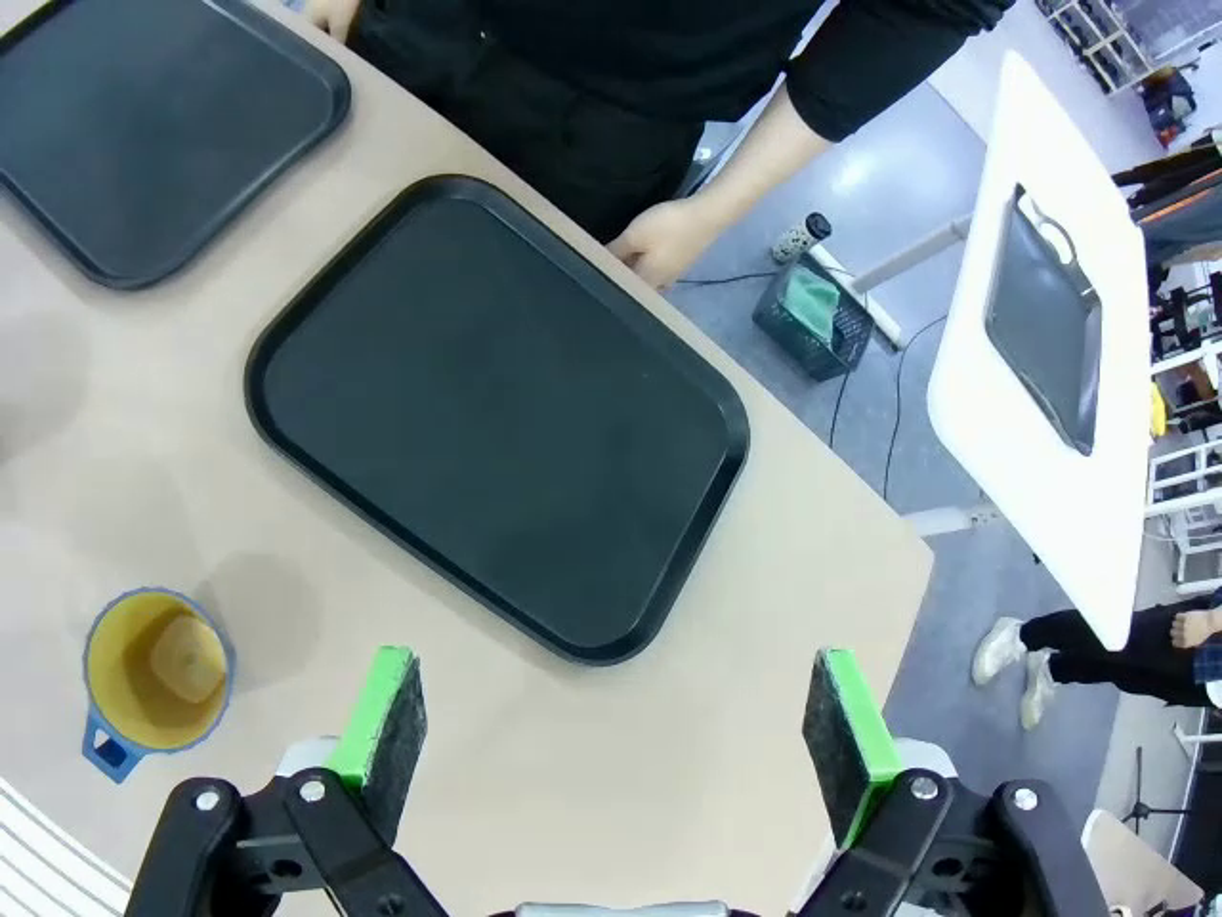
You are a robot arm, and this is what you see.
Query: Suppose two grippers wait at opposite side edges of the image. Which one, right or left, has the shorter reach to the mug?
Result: left
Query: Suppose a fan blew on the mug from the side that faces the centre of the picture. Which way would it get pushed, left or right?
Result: left
